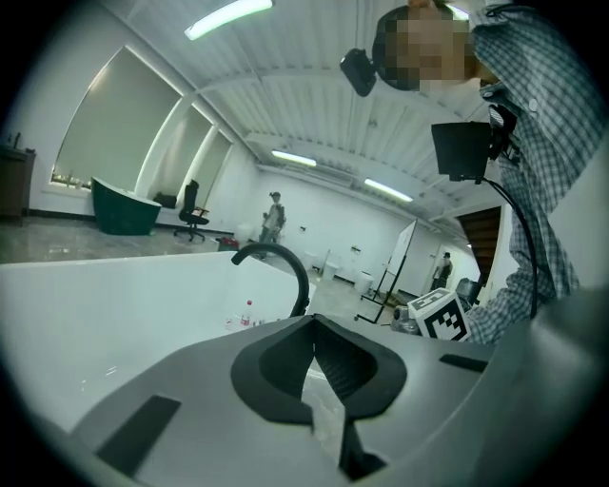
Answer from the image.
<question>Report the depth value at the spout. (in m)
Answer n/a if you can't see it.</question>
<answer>Estimated at 0.33 meters.</answer>
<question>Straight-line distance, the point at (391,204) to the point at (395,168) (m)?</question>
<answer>Best guess: 1.52 meters.</answer>
